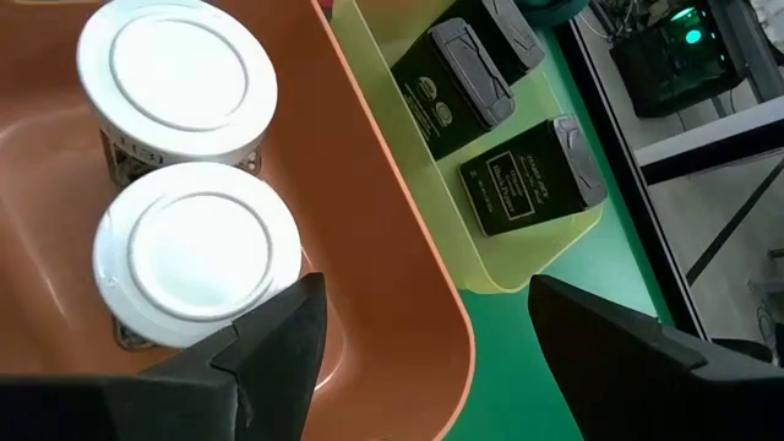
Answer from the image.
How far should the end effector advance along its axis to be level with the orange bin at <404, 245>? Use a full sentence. Along where the gripper points, the separation between its tips and the orange bin at <404, 245> is 6.4 cm.
